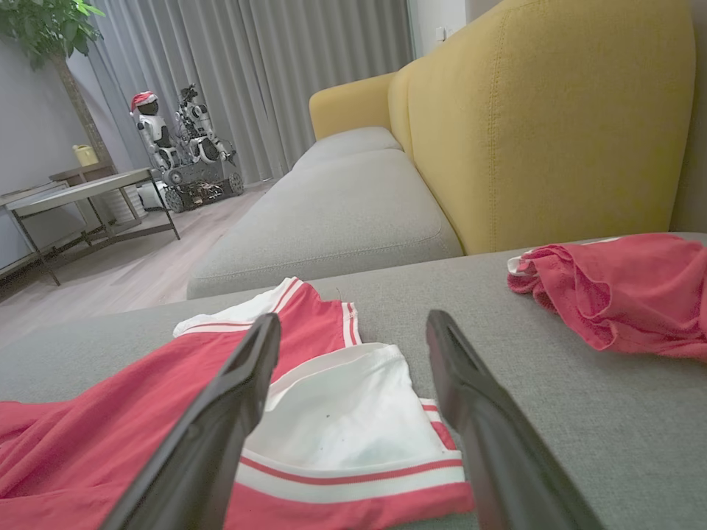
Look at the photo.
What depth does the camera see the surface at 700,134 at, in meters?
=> 0.518
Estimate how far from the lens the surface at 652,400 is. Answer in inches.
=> 8.7
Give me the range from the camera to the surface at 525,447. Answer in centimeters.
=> 6.4
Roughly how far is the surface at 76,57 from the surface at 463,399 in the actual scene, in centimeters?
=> 444.0
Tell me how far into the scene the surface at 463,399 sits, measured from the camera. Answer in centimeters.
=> 7.7
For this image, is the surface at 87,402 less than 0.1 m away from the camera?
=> No.
